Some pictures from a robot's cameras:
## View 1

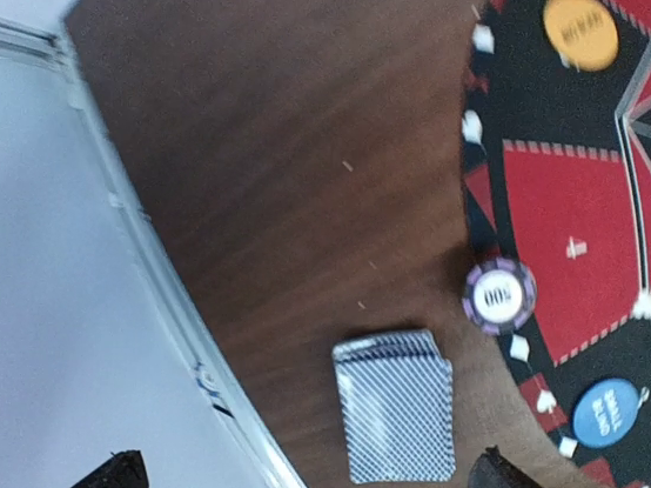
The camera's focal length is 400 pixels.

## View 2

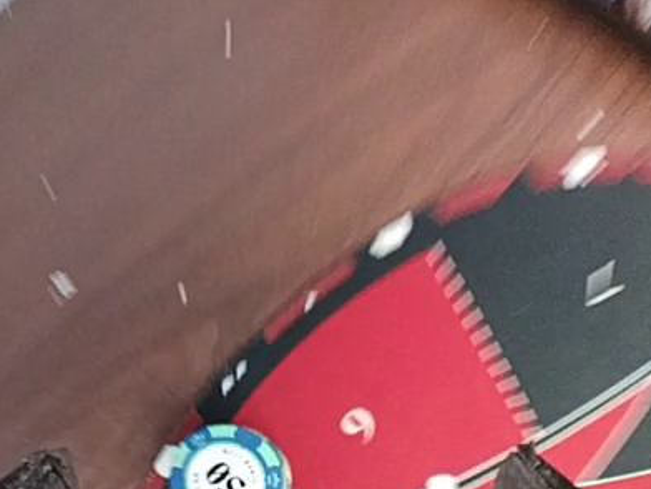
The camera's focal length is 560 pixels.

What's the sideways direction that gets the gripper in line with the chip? Left
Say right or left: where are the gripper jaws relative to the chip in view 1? Left
